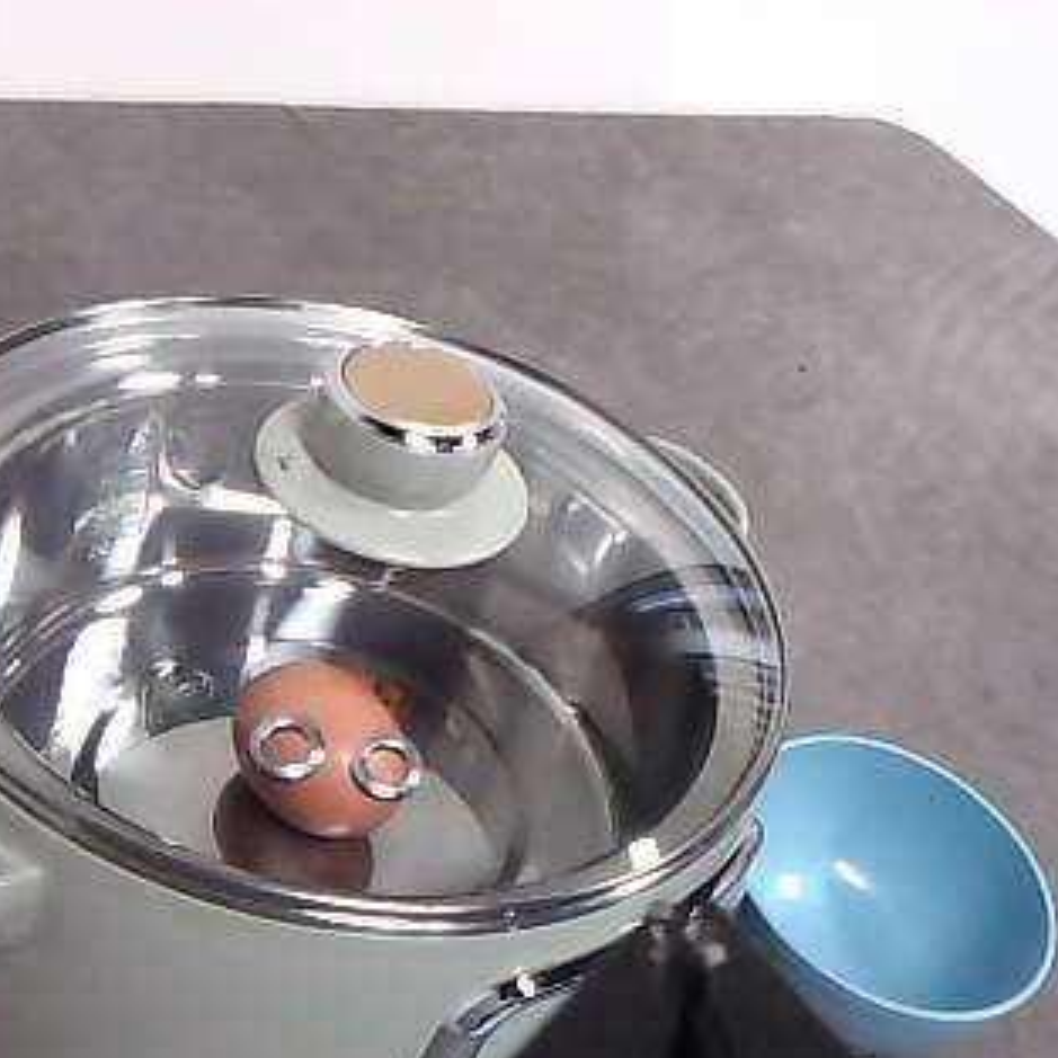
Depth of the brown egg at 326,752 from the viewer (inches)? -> 16.4 in
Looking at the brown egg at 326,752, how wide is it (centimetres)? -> 4.3 cm
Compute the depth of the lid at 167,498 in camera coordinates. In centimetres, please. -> 45.4 cm
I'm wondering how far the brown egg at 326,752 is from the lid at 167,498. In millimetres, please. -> 98 mm
